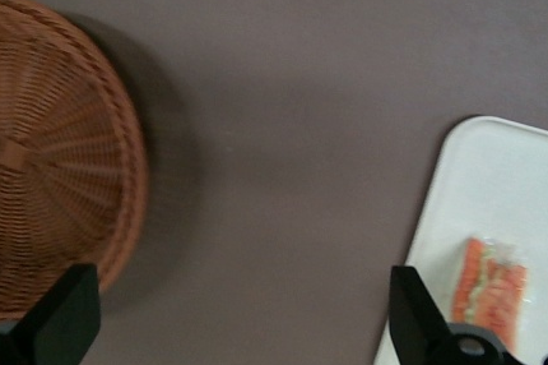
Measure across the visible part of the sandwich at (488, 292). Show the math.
Actual size: about 4.7 cm
Opposite edges: (457, 285), (520, 301)
Size in the image = sqrt((520 - 457)^2 + (301 - 285)^2) = 65 px
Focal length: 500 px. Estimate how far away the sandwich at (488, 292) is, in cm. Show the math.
Distance = focal length * actual size / size in the image = 500 * 4.7 / 65 = 36.2 cm
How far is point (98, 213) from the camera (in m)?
0.453
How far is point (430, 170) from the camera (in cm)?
41.3
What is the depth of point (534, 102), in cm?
39.3
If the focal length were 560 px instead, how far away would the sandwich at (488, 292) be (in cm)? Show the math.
Distance = focal length * actual size / size in the image = 560 * 4.7 / 65 = 40.5 cm
